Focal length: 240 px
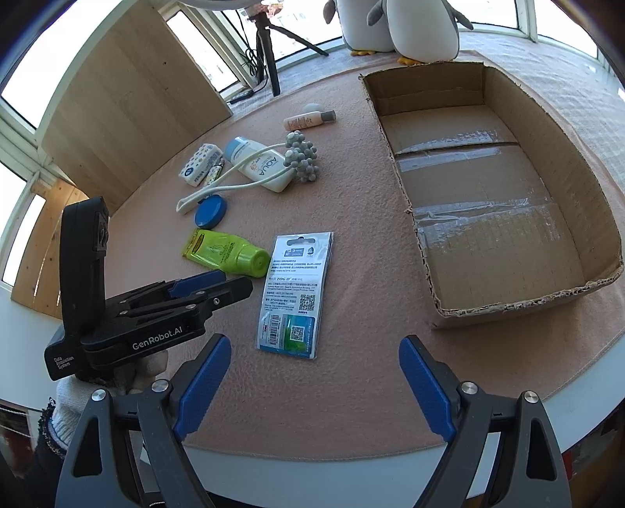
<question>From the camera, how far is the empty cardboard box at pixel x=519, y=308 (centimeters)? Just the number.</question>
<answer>8.5</answer>
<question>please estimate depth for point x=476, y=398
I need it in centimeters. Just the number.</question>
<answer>6.1</answer>
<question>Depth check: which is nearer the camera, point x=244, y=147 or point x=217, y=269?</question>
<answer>point x=217, y=269</answer>
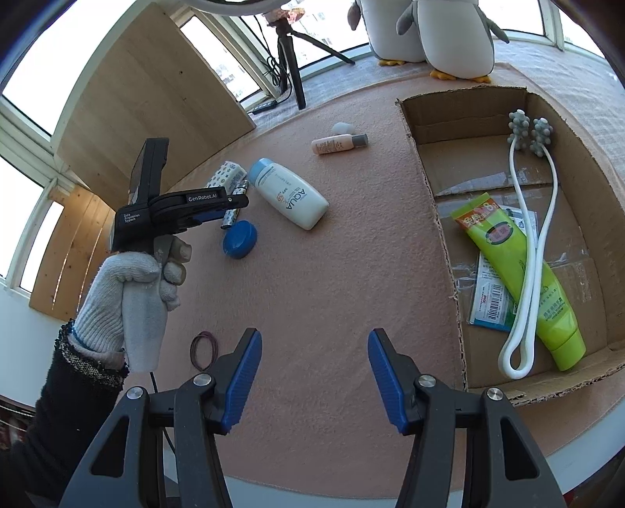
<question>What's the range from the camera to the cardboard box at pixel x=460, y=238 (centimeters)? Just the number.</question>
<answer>17.3</answer>
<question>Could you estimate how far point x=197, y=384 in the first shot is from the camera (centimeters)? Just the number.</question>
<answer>7.5</answer>
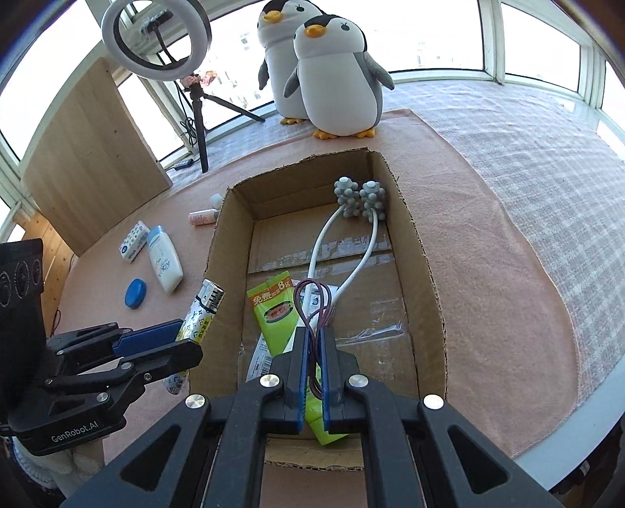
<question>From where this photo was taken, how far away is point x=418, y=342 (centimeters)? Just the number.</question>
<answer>16.1</answer>
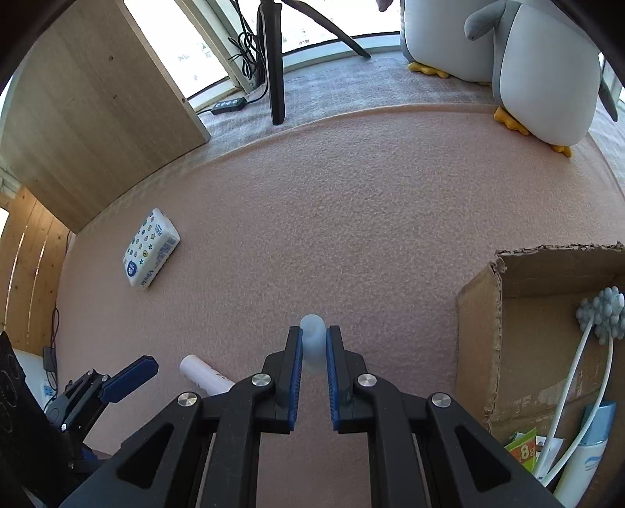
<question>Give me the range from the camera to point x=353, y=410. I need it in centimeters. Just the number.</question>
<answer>6.8</answer>
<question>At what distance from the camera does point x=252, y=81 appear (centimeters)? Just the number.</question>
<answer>28.2</answer>
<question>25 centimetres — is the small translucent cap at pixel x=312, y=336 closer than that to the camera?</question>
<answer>Yep.</answer>
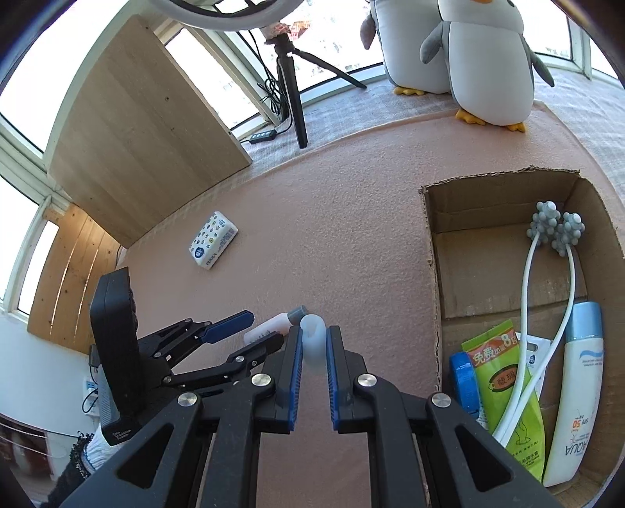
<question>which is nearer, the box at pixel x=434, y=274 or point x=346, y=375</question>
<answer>point x=346, y=375</answer>
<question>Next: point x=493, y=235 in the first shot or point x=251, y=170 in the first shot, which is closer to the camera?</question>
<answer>point x=493, y=235 in the first shot</answer>
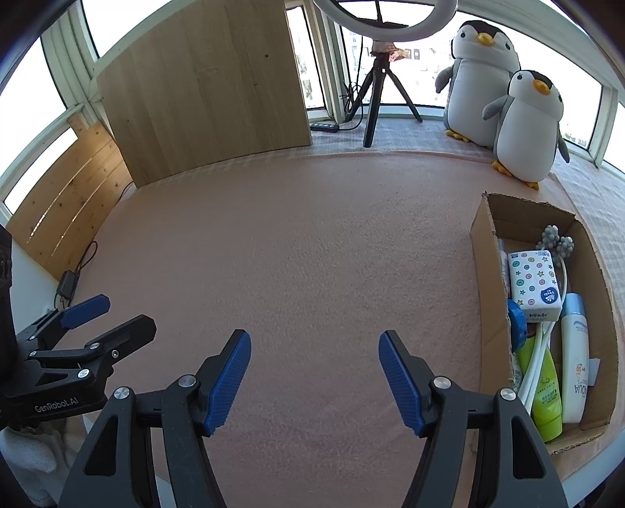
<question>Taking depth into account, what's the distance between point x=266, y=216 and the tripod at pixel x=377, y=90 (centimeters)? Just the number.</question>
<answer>31.2</answer>
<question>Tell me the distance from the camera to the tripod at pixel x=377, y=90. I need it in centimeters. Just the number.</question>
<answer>34.0</answer>
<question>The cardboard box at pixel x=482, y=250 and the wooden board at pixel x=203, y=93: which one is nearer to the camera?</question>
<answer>cardboard box</answer>
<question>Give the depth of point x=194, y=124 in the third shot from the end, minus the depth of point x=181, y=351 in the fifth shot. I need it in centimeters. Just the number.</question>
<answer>6.0</answer>
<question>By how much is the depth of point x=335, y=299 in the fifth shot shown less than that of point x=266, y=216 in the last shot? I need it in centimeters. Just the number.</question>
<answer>11.5</answer>
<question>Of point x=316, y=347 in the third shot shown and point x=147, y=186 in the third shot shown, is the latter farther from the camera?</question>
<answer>Yep.</answer>
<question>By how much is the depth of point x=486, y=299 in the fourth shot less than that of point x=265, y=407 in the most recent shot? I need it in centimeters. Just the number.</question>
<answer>11.9</answer>
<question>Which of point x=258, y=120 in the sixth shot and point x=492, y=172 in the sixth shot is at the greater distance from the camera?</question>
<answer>point x=258, y=120 in the sixth shot</answer>
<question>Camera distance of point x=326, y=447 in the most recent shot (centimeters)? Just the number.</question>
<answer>16.9</answer>
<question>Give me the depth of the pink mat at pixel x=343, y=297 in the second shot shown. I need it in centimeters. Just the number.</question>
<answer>21.1</answer>
